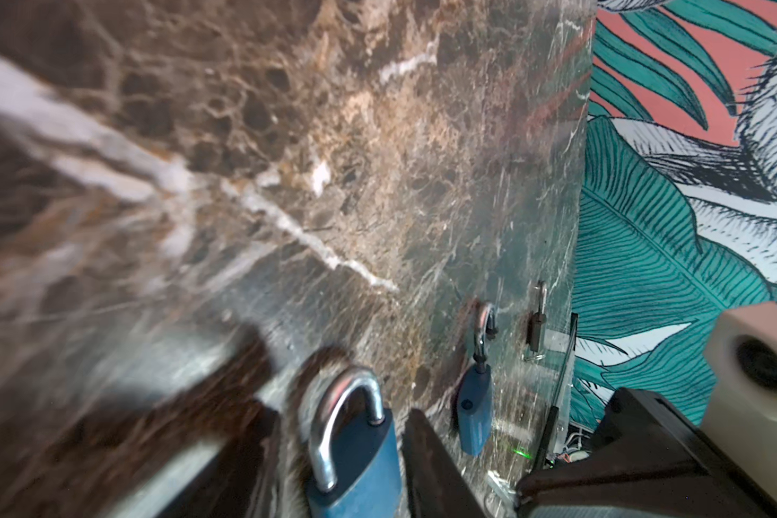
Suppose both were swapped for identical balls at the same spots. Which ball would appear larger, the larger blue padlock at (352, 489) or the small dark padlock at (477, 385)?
the larger blue padlock
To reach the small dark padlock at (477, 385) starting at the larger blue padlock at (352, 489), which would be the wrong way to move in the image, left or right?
left
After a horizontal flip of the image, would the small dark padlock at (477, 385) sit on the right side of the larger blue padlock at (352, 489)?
no
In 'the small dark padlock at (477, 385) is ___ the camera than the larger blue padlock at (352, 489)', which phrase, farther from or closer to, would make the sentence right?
farther from
